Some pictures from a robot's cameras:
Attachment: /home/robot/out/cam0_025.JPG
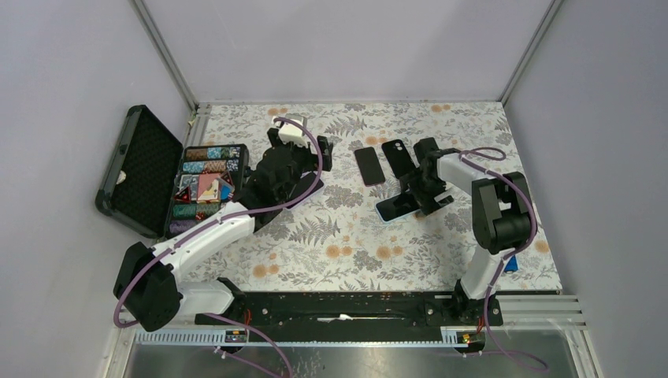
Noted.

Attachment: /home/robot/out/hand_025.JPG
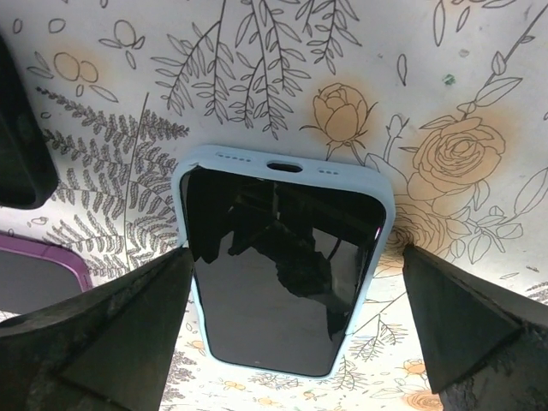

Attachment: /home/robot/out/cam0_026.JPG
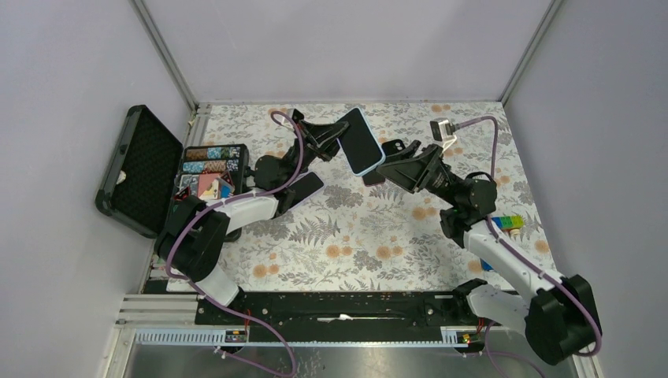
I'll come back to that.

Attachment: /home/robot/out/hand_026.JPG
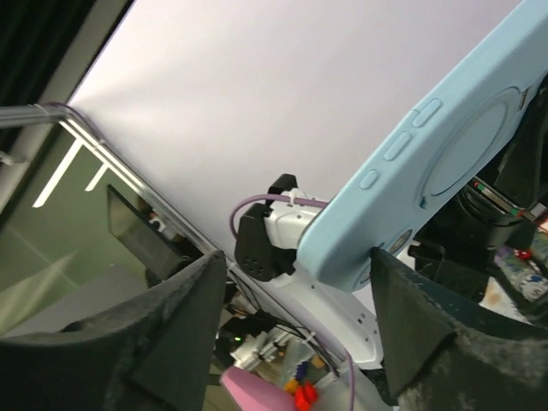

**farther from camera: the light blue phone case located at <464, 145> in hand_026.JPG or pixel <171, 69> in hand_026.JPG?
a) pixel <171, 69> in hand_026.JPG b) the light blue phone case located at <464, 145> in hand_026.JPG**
a)

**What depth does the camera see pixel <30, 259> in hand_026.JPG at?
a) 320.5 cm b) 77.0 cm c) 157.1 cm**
a)

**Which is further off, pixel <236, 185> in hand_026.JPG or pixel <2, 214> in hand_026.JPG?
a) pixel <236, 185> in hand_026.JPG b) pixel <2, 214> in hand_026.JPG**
b)

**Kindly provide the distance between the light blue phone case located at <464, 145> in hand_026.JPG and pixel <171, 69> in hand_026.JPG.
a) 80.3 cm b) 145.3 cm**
a)

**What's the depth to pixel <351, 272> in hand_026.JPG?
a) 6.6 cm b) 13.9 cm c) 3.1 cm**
b)

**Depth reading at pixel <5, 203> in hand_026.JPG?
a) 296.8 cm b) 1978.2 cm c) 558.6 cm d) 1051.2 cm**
a)

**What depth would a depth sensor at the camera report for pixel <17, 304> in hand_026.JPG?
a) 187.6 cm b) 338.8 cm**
b)

